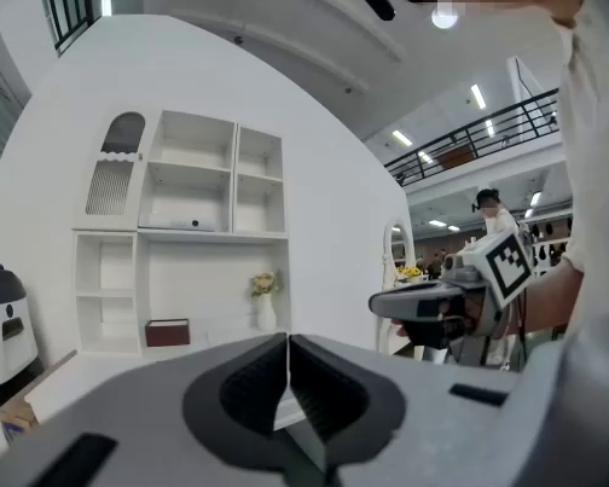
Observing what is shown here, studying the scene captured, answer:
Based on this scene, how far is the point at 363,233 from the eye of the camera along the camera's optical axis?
63.17 inches

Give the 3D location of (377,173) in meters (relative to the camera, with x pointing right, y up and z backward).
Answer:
(0.861, 0.818, -1.996)

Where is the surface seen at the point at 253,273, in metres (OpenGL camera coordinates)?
(-0.304, -0.181, -1.045)

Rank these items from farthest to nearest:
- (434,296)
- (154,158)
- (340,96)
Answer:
(340,96) > (154,158) > (434,296)

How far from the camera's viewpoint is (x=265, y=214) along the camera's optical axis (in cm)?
112.9

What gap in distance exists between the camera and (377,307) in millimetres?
198

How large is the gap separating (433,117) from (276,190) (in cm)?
518.2

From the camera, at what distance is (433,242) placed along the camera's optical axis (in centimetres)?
620.3

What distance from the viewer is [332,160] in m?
1.56

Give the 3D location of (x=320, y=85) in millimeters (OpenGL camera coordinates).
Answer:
(432, 3675, -3452)

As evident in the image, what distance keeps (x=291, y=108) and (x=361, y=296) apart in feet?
5.76

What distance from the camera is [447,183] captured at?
318.4cm

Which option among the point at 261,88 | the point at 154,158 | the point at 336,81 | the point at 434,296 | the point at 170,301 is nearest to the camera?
the point at 434,296

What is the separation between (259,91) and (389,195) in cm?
175.8

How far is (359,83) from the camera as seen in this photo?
3394 mm

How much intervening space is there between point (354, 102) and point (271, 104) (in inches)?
153.23

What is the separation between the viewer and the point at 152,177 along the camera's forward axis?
0.70 meters

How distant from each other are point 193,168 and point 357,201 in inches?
53.18

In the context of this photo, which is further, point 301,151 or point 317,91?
point 317,91

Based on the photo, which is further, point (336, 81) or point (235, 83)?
point (336, 81)

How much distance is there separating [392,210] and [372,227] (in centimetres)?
53.3

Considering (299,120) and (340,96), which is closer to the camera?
(299,120)

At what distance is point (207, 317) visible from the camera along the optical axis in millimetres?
860
